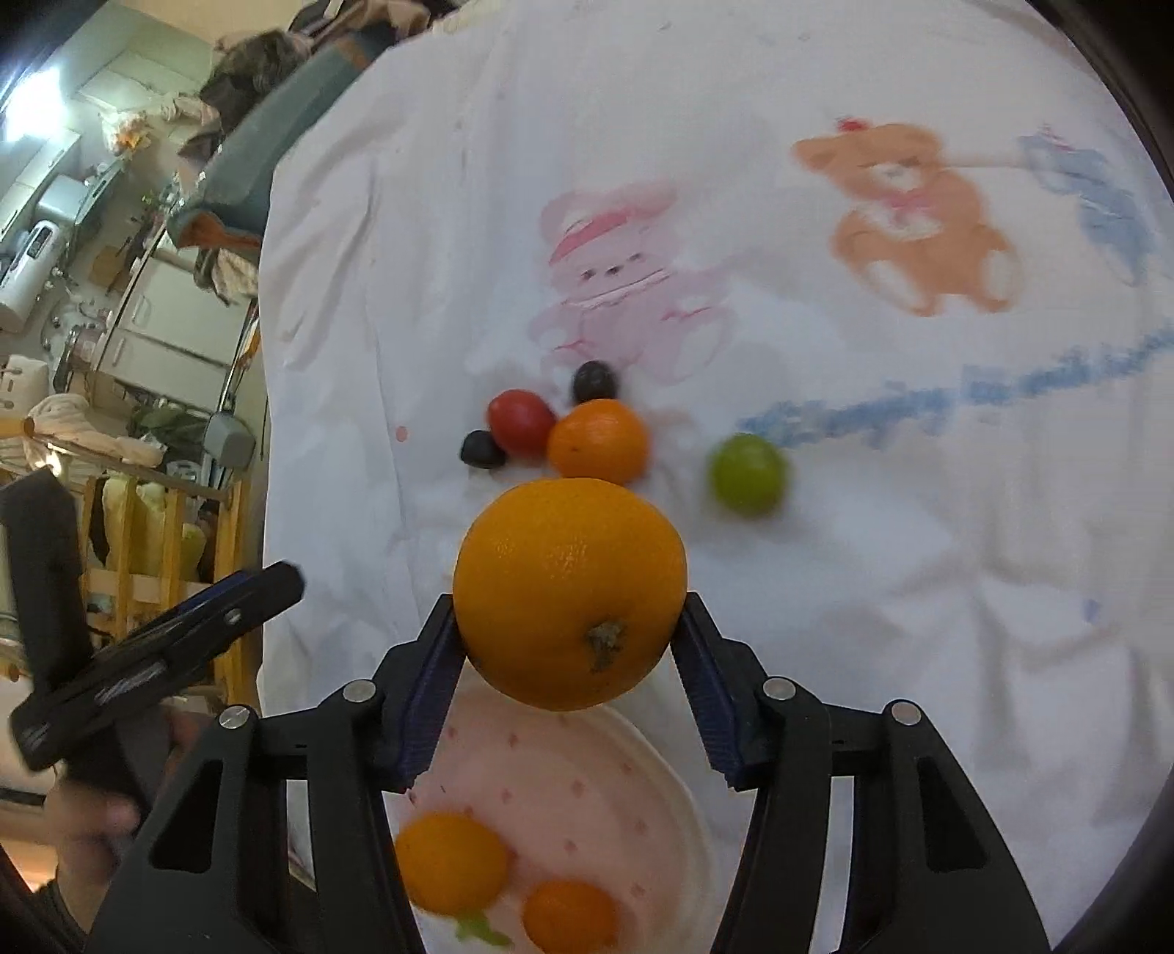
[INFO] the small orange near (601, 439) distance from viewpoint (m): 0.184
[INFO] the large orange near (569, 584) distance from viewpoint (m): 0.092
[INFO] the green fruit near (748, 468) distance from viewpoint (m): 0.156
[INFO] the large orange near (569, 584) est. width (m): 0.053
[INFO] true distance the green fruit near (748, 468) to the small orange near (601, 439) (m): 0.060
